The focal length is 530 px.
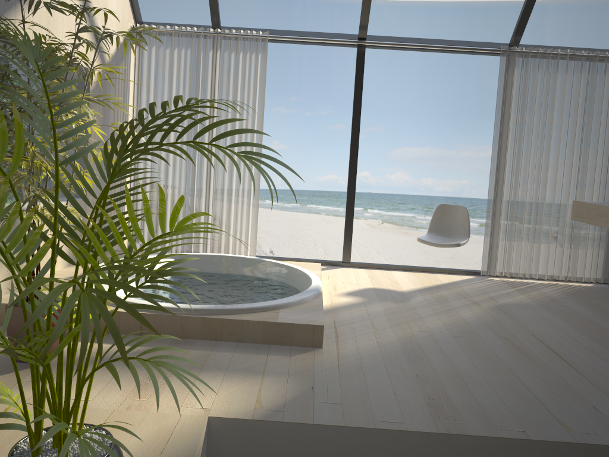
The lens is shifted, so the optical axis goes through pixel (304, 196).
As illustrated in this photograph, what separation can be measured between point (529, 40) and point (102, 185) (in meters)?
13.1

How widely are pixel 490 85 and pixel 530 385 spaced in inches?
519

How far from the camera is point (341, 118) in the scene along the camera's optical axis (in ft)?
49.4

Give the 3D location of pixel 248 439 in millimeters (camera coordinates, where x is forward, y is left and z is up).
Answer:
(1999, 211, -921)

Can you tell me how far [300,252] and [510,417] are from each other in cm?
1322

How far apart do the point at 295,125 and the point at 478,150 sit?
5.14 metres

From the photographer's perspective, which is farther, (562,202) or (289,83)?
(289,83)

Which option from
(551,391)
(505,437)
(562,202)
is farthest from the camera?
(562,202)

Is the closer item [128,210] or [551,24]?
[128,210]

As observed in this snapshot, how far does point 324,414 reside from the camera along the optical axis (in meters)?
2.08

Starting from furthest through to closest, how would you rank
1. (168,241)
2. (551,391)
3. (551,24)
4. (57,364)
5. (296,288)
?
(551,24), (296,288), (551,391), (57,364), (168,241)

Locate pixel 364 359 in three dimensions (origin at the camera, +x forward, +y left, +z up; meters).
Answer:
(2.67, -0.30, -0.83)

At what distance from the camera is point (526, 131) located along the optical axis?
4759 millimetres

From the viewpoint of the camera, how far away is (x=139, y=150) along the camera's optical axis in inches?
49.4

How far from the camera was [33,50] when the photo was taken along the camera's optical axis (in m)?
1.39

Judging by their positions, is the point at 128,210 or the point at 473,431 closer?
the point at 128,210

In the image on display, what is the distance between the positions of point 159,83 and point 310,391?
3.41 meters

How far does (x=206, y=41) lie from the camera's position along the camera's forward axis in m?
4.75

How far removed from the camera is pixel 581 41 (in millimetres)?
13678

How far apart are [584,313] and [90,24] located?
4198 millimetres

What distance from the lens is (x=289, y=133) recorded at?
15.0m

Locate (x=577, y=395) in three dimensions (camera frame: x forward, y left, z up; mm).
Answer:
(2406, -1246, -907)

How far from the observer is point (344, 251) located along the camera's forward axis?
4964 mm
